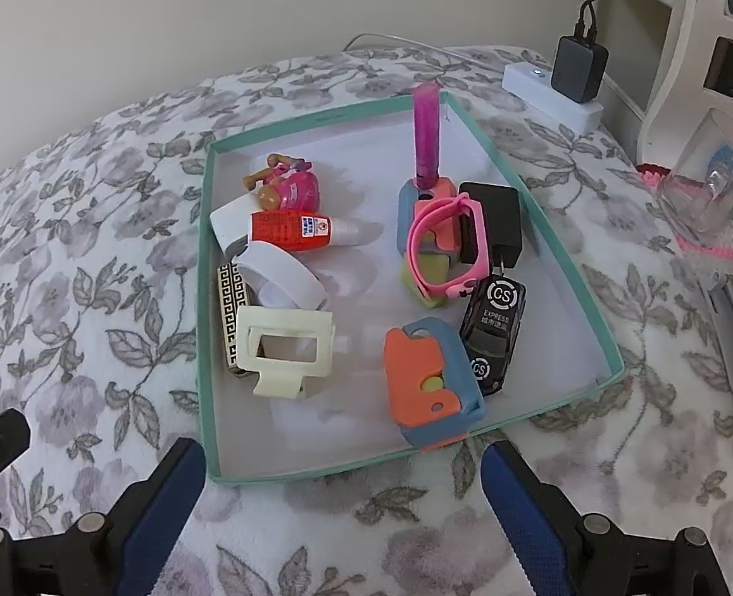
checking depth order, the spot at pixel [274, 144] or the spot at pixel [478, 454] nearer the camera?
the spot at pixel [478, 454]
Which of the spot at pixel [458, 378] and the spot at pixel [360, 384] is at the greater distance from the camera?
the spot at pixel [360, 384]
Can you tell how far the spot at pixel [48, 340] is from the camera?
approx. 10.3 in
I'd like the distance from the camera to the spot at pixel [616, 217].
approx. 11.0 in
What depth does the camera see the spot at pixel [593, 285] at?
approx. 9.6 in
